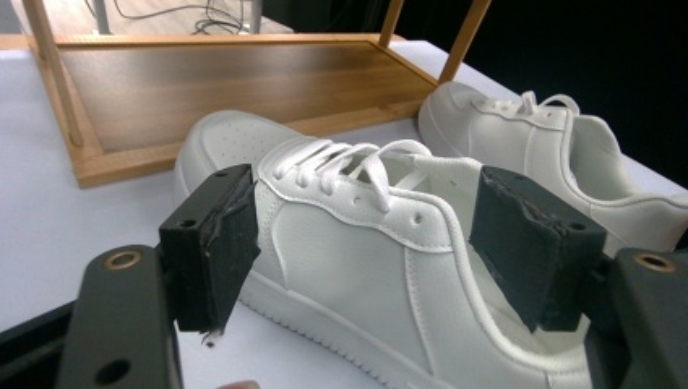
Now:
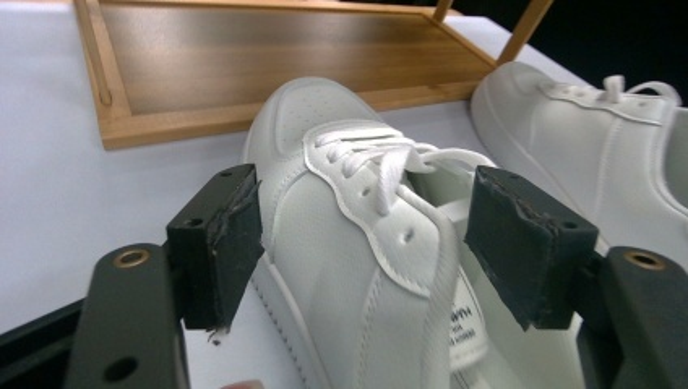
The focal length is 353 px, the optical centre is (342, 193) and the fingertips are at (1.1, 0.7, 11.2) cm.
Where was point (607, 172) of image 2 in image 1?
[530, 172]
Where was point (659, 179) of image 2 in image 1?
[568, 175]
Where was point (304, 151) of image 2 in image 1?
[269, 186]
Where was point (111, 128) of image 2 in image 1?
[84, 168]
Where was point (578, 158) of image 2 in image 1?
[507, 162]
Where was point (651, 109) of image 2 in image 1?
[556, 118]
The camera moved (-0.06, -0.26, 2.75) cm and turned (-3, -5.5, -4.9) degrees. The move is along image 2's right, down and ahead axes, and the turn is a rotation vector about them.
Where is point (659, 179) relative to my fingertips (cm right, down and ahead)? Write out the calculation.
Same point in image 1: (568, 175)
Lens distortion: small
Corrected for the turn = (568, 175) rotated by (3, 5.5, 4.9) degrees = (621, 177)
Parallax in x = 621 − 659 = -38 px
Pixels from centre = 621 − 342 = 279 px
Depth = (focal length × move right − pixels from centre × move ahead) / parallax = (353 × (-0.06) − 279 × 2.75) / (-38) = (-21.18 − 767.25) / (-38) = -788.43 / (-38) = 20.7 cm
Right of the camera ≈ 18.9 cm
Down from the camera ≈ -0.9 cm
Offset = (right, down, depth) − fingertips = (18.9, -0.9, 20.7) − (1.1, 0.7, 11.2) = (17.8, -1.6, 9.5) cm
Is that point where the fingertips would close? no
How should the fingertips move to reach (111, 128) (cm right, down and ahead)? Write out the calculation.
Same point in image 1: (84, 168)
Lens distortion: small
Corrected for the turn = (84, 168) rotated by (3, 5.5, 4.9) degrees = (135, 132)
Parallax in x = 135 − 111 = 24 px
Pixels from centre = 135 − 342 = -207 px
Depth = (focal length × move right − pixels from centre × move ahead) / parallax = (353 × (-0.06) − (-207) × 2.75) / 24 = (-21.18 − (-569.25)) / 24 = 548.07 / 24 = 22.8 cm
Right of the camera ≈ -15.1 cm
Down from the camera ≈ -4.3 cm
Offset = (right, down, depth) − fingertips = (-15.1, -4.3, 22.8) − (1.1, 0.7, 11.2) = (-16.2, -5.0, 11.6) cm
Is that point where the fingertips would close? no
